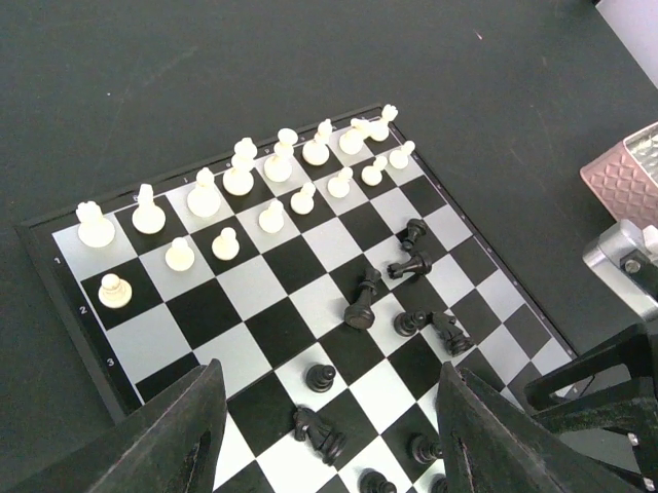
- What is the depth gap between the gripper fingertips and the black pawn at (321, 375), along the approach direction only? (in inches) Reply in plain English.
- Moving straight along its axis, the tool tip reaches the level of the black pawn at (321, 375) after 3.7 in.
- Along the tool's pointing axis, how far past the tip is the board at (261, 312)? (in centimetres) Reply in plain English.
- Projected onto the approach axis, the distance from the fingertips to the board at (261, 312) comes to 12.5 cm.
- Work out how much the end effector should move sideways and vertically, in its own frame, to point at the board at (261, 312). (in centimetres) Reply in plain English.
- To line the gripper up with the board at (261, 312) in its own frame, it should move 4.3 cm to the left and 6.5 cm down.
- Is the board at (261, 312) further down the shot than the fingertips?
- No.
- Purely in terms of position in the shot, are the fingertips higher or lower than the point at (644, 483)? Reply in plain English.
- The fingertips are higher in the shot.
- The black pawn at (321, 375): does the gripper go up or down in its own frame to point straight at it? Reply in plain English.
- In the gripper's own frame, the vertical direction toward the black pawn at (321, 375) is down.
